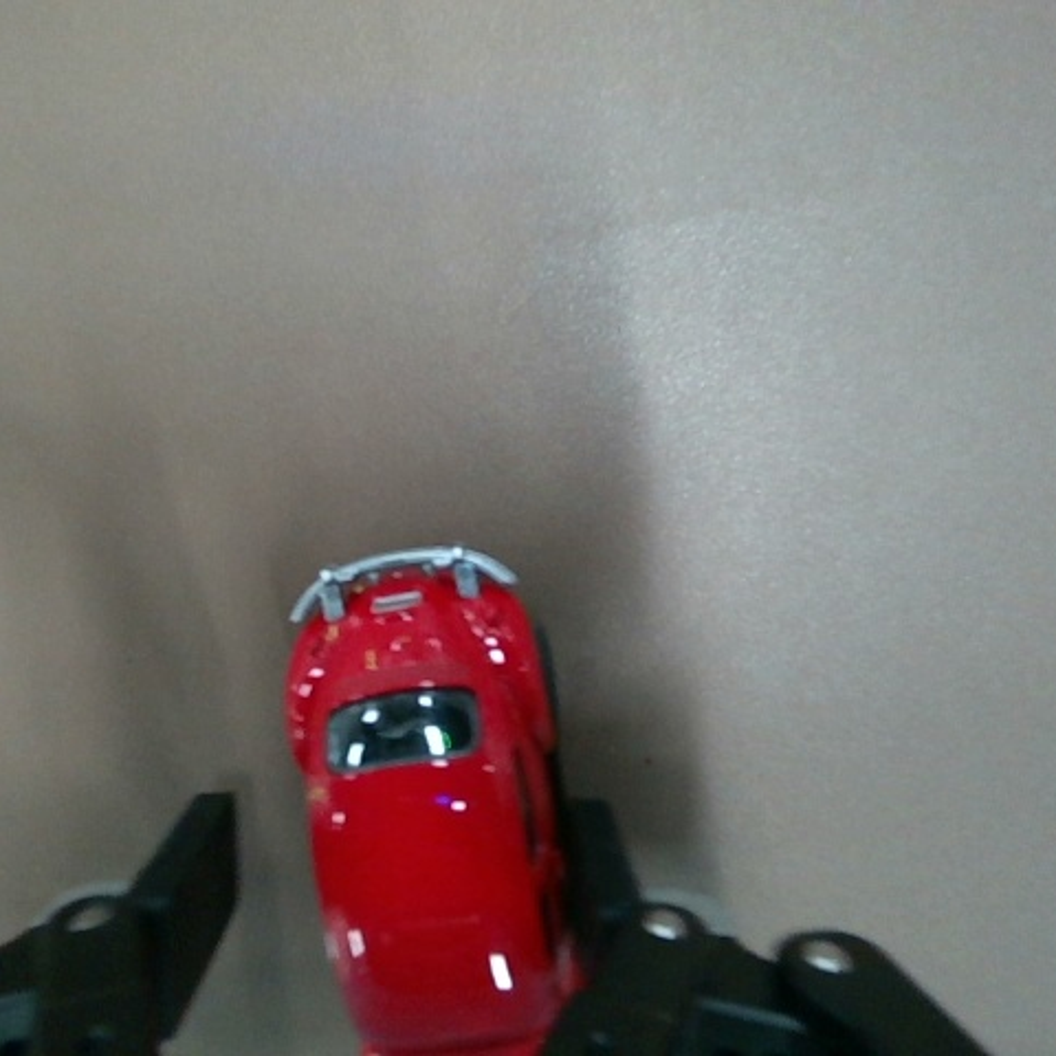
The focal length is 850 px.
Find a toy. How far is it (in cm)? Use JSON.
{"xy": [423, 735], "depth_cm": 12.0}
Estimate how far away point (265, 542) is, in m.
0.156
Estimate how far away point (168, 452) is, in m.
0.155
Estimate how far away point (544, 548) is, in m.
0.152
